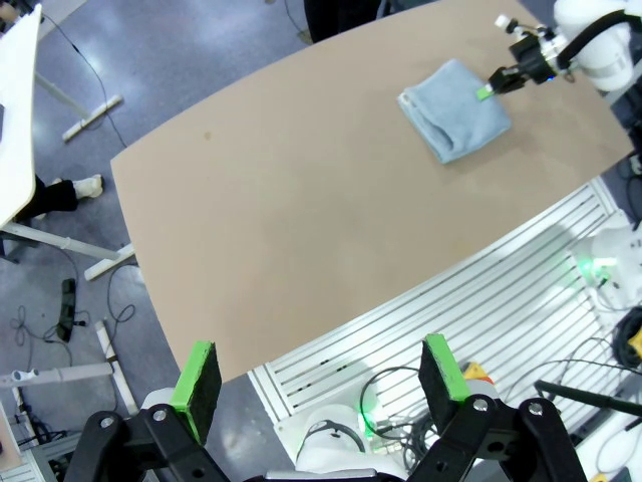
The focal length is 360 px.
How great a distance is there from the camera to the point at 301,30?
72.32 inches

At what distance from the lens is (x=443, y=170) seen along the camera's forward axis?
69.3cm

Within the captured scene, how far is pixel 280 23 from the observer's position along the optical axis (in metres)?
1.865

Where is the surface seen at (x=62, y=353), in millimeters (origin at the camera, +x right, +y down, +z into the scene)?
(-1468, 606, 1646)

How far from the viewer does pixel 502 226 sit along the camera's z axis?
0.659m

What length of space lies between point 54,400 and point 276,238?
77.13 inches

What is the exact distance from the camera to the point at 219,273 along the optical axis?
2.311ft

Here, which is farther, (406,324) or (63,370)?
(63,370)

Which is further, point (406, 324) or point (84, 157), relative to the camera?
point (84, 157)

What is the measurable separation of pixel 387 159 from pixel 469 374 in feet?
1.565

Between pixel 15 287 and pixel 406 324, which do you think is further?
pixel 15 287

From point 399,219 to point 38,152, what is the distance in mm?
2548

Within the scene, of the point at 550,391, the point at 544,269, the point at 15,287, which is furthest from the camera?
the point at 15,287

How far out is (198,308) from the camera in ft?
2.281

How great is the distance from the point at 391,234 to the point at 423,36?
50.9cm

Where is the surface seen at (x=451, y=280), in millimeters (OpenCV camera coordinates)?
(297, 75, 784)

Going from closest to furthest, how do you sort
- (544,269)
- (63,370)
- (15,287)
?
1. (544,269)
2. (63,370)
3. (15,287)

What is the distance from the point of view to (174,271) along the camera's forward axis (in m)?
0.716

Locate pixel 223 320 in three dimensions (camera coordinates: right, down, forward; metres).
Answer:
(-0.190, 0.143, 0.685)

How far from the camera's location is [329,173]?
717mm

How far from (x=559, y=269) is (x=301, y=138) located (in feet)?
2.250

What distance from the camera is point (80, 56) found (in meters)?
2.073

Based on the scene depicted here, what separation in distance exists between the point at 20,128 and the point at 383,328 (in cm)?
130.2
